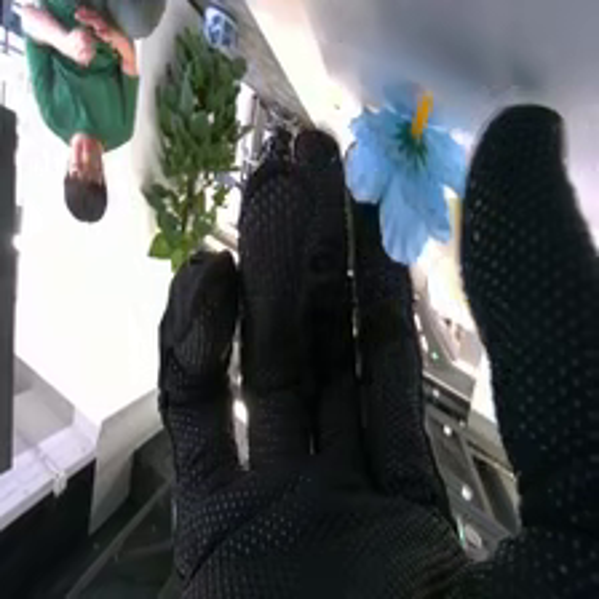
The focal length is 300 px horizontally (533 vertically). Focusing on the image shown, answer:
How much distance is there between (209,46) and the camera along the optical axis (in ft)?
8.73

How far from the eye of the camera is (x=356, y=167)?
0.386 feet

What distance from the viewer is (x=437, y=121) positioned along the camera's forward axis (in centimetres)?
11.7

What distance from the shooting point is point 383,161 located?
113mm

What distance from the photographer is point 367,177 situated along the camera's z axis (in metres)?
0.12

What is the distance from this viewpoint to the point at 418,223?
0.11 metres

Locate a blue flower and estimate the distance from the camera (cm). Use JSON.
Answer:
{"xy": [405, 180], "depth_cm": 11.0}

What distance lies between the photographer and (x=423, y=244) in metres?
0.11
